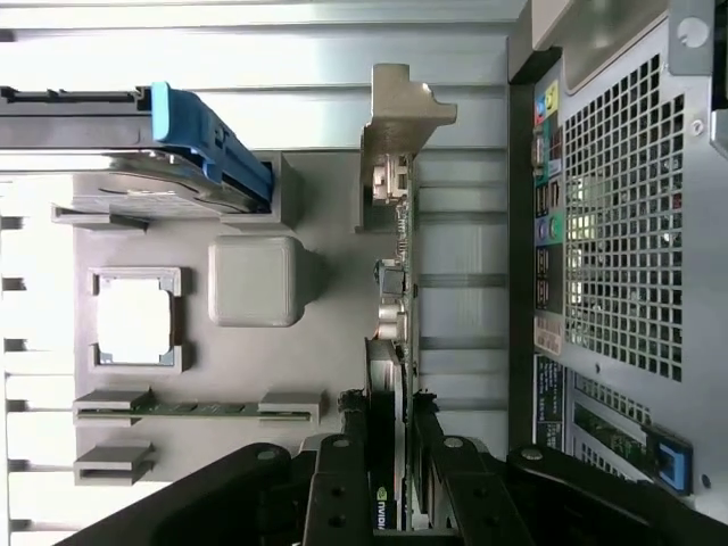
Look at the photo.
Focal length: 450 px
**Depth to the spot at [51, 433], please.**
The spot at [51, 433] sits 0.293 meters from the camera.

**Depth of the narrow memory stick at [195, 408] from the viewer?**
The distance between the lens and the narrow memory stick at [195, 408] is 0.272 meters.

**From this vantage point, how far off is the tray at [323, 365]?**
The camera sees the tray at [323, 365] at a depth of 0.281 meters.

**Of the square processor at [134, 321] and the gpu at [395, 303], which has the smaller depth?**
In the comparison between the square processor at [134, 321] and the gpu at [395, 303], the closer to the camera is the gpu.

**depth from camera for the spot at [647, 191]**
The estimated depth of the spot at [647, 191] from the camera is 0.158 meters.

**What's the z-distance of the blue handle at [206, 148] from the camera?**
Relative to the camera, the blue handle at [206, 148] sits at a depth of 0.142 meters.

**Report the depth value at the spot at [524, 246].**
The spot at [524, 246] appears at a camera distance of 0.264 meters.

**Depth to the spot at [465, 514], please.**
The distance from the camera to the spot at [465, 514] is 0.077 meters.

